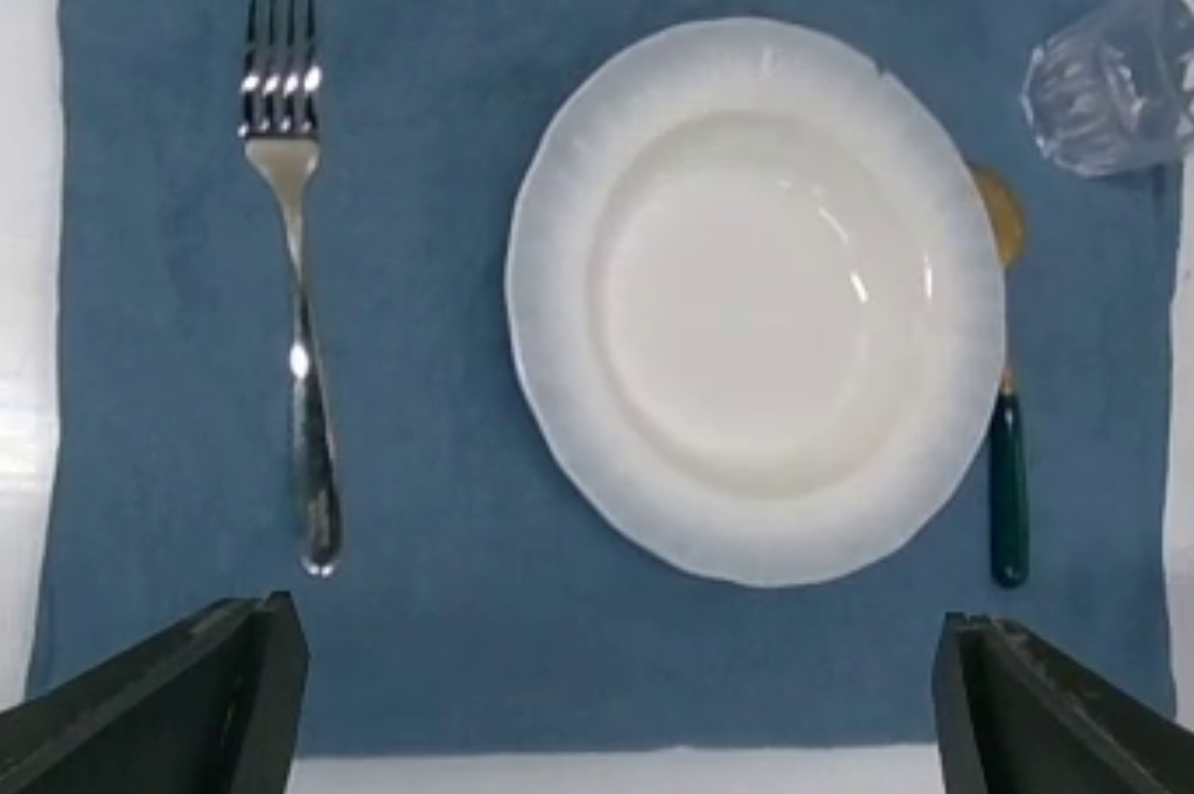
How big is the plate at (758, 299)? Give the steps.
Actual span ~ 20.8 cm
Edges: (756, 19), (756, 585)
Span in pixels = 585 - 19 = 566 px
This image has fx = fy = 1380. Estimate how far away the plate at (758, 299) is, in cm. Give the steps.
Distance = focal length * actual span / span in pixels = 1380 * 20.8 / 566 = 50.7 cm
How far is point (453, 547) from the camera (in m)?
0.484
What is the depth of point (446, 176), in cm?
48.5
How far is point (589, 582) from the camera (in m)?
0.506
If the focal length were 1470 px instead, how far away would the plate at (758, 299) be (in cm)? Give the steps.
Distance = focal length * actual span / span in pixels = 1470 * 20.8 / 566 = 54.0 cm
